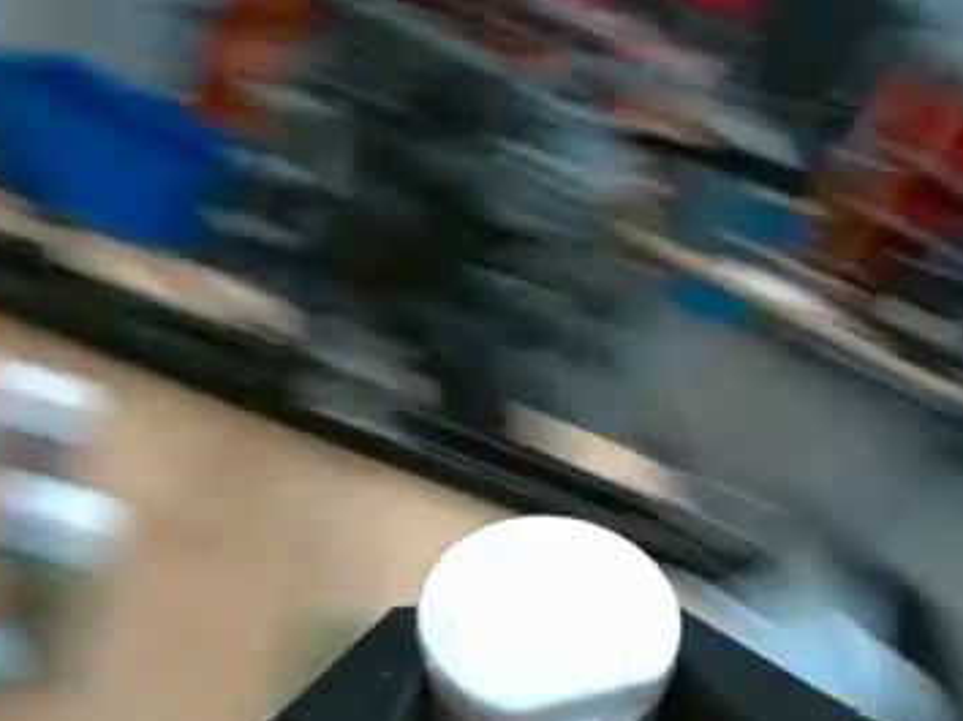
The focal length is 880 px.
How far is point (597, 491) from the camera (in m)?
0.704
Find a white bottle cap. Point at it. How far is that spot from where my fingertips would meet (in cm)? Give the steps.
Where the fingertips would meet: at (530, 642), depth: about 10.9 cm
White bottle cap: at (545, 608), depth: about 8.7 cm
Forward = object depth - fingertip depth = 8.7 - 10.9 = -2.2 cm
Right of the fingertips: about -0.1 cm
Down from the fingertips: about -0.7 cm
Total distance = sqrt(forward^2 + right^2 + down^2) = sqrt((-2.2)^2 + (-0.1)^2 + (-0.7)^2) = 2.3 cm
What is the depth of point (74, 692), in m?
0.386
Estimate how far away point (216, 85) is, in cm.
232.8
